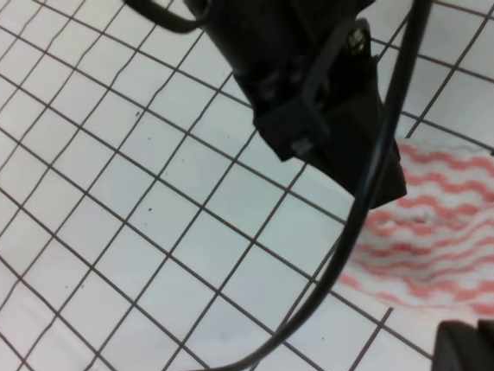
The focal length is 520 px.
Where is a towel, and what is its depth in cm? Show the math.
Pixel: (456, 246)
Endpoints: (439, 309), (463, 148)
Apparent size = sqrt((463 - 439)^2 + (309 - 148)^2) = 163 px
Real size ≈ 9.2 cm
Depth = focal length * real size / apparent size = 520 * 9.2 / 163 = 29.3 cm
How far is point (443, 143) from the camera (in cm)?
30.9
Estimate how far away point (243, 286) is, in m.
0.326
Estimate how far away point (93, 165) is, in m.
0.401
